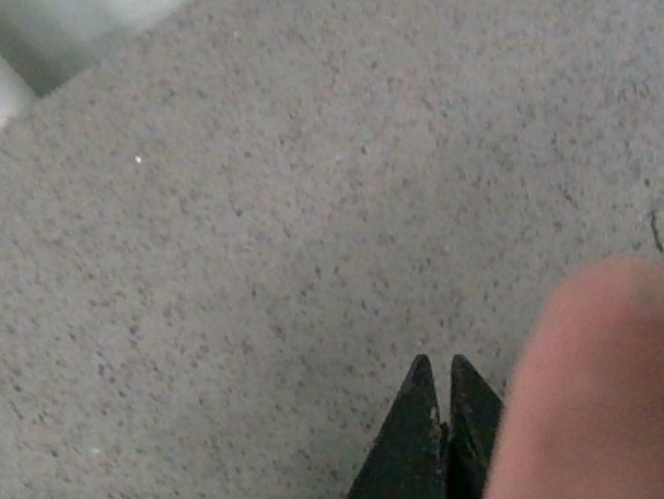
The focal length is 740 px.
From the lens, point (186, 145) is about 12 inches away.
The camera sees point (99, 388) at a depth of 11 inches.
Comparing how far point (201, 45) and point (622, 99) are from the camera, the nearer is point (622, 99).
